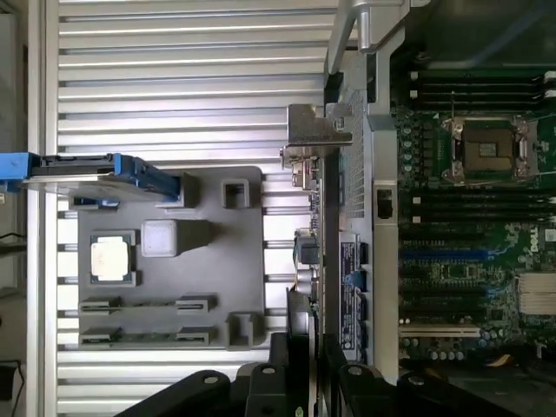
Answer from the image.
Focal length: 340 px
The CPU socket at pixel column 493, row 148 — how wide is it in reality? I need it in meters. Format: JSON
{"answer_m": 0.086}
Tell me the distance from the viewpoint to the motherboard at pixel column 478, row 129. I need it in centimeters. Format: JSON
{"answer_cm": 37.6}
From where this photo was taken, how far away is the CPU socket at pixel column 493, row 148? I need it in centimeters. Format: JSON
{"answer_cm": 37.5}
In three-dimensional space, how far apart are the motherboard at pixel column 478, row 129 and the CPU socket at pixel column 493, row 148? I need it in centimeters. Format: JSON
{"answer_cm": 2.6}
